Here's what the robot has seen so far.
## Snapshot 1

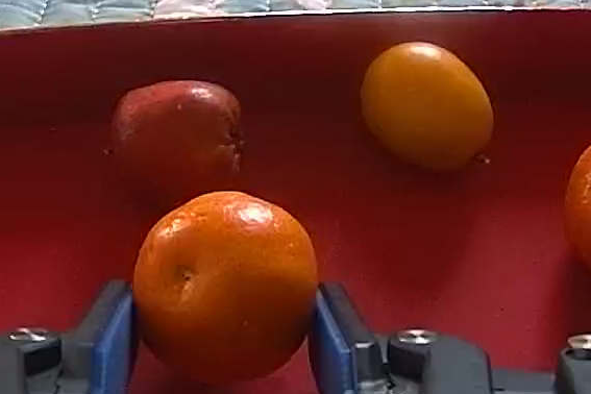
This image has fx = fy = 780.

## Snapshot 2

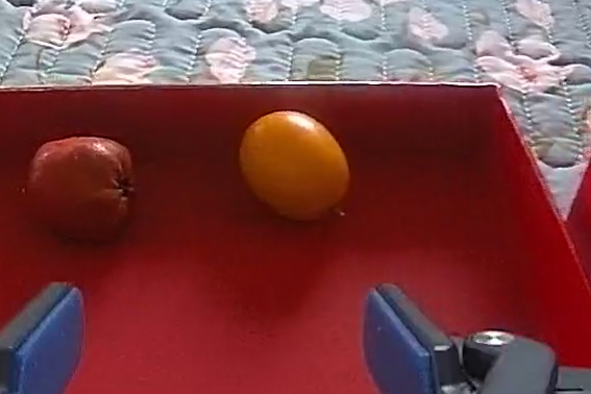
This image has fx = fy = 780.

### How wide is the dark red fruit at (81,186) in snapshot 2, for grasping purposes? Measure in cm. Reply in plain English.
The dark red fruit at (81,186) in snapshot 2: about 3.3 centimeters.

